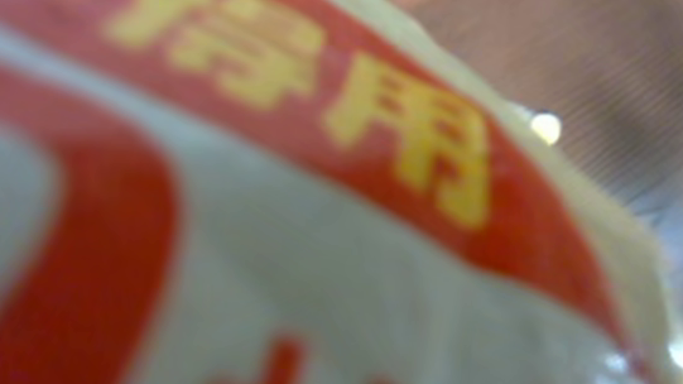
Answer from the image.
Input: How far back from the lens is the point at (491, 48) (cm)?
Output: 21.4 centimeters.
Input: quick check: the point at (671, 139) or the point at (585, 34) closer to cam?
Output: The point at (585, 34).
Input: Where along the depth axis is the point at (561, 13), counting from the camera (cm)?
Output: 23.8 centimeters.
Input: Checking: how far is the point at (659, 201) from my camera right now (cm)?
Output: 28.2 centimeters.
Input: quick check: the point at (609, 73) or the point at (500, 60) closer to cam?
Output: The point at (500, 60).
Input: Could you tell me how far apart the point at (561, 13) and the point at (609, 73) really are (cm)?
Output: 5.3 centimeters.
